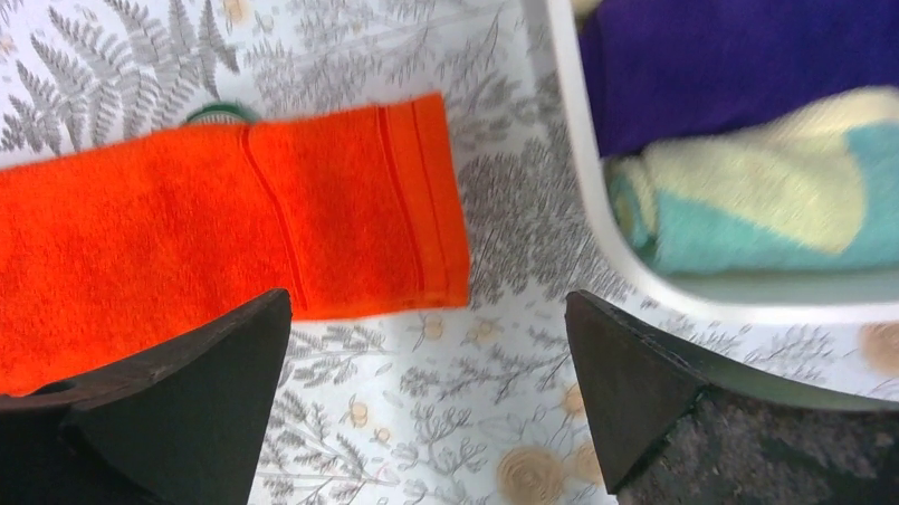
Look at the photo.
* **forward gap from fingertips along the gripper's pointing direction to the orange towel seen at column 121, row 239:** 0.100m
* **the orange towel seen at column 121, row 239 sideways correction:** left 0.182m
